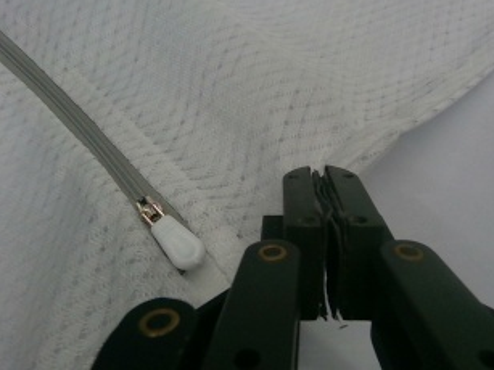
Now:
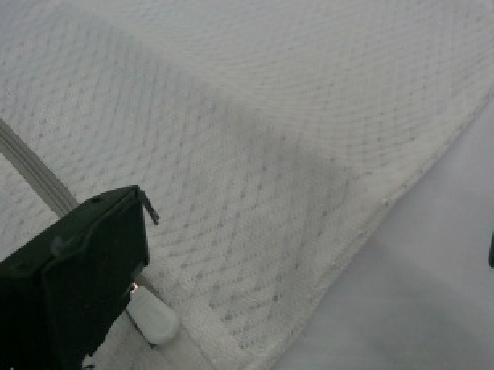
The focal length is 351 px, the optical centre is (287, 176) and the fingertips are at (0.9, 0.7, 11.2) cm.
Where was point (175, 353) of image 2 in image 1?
[202, 280]
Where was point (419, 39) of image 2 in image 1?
out of view
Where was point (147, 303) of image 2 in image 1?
[173, 230]
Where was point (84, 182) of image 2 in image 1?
[111, 116]
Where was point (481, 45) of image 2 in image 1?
out of view
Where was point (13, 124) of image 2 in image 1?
[37, 58]
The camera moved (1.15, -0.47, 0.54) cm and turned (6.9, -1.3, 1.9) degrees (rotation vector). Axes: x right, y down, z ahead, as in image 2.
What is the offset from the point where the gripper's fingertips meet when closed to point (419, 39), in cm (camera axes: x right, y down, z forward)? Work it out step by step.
Match in image 1: out of view, so can't triangulate
Depth ≈ 19.5 cm
Right of the camera = (x − centre x) × depth / focal length = (419 − 287) × 19.5 / 351 = 7.3 cm
Down from the camera = (y − centre y) × depth / focal length = (39 − 176) × 19.5 / 351 = -7.6 cm
Offset = (right, down, depth) − fingertips = (7.3, -7.6, 19.5) − (0.9, 0.7, 11.2) = (6.4, -8.3, 8.3) cm
Between the fingers? no
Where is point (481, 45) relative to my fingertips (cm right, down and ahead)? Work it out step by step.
Match in image 1: out of view, so can't triangulate
Depth ≈ 19.0 cm
Right of the camera = (x − centre x) × depth / focal length = (481 − 287) × 19.0 / 351 = 10.5 cm
Down from the camera = (y − centre y) × depth / focal length = (45 − 176) × 19.0 / 351 = -7.1 cm
Offset = (right, down, depth) − fingertips = (10.5, -7.1, 19.0) − (0.9, 0.7, 11.2) = (9.6, -7.8, 7.8) cm
Between the fingers? no
